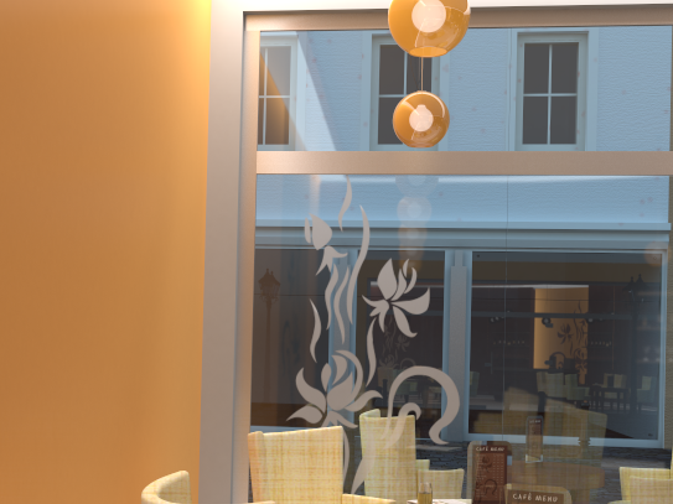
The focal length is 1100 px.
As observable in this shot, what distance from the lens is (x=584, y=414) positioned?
666 centimetres

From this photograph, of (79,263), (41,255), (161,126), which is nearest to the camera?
(41,255)

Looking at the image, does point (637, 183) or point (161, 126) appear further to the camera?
point (637, 183)

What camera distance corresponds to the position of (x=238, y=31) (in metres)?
6.92

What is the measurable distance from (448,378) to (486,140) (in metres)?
1.47

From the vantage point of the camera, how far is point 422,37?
4.04 metres

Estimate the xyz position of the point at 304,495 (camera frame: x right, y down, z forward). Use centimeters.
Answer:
(-16, 123, 547)

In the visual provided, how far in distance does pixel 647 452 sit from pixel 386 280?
186 cm

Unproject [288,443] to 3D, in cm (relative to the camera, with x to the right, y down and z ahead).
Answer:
(-24, 97, 548)

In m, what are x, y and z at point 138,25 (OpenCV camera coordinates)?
(-0.91, -1.04, 5.07)

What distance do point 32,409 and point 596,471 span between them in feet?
13.2

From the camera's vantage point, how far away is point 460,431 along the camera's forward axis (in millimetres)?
6694

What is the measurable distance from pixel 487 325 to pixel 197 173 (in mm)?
1973

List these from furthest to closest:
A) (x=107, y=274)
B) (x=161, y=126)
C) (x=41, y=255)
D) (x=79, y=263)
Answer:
1. (x=161, y=126)
2. (x=107, y=274)
3. (x=79, y=263)
4. (x=41, y=255)

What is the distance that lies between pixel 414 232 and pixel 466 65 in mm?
1068

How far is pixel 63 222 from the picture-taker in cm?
396

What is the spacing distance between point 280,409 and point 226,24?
242 centimetres

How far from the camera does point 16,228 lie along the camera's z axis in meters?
3.47

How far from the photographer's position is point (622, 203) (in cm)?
676

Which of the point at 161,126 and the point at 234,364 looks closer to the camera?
the point at 161,126

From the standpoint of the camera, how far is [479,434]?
6.68m

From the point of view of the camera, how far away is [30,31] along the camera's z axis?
360 cm

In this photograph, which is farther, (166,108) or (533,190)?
(533,190)
